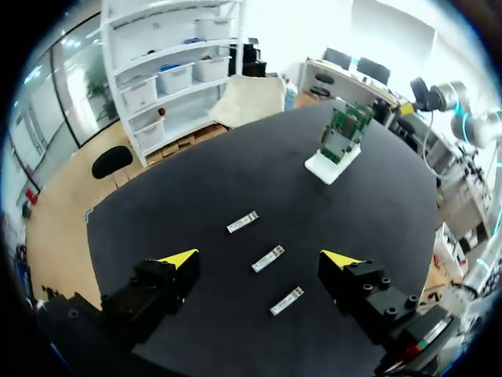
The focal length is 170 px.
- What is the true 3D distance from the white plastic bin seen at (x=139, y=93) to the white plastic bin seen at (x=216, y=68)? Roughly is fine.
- 0.70m
